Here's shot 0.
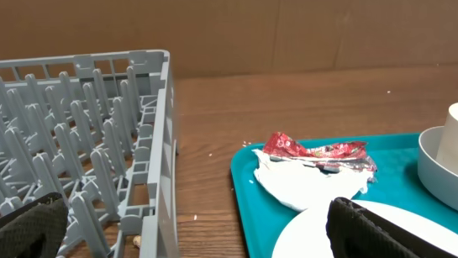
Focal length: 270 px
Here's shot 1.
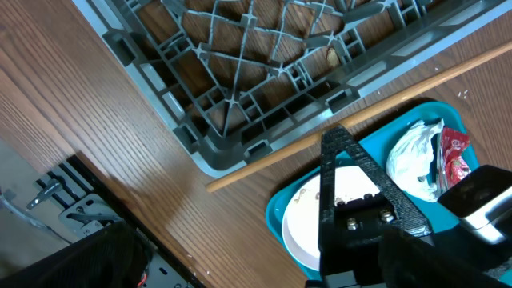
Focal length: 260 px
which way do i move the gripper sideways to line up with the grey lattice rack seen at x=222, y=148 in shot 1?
left
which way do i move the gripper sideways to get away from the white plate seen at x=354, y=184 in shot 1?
left
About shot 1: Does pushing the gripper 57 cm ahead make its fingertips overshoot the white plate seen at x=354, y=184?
yep
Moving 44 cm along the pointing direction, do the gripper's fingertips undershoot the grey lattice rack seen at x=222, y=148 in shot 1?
nope
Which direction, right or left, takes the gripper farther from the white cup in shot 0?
left
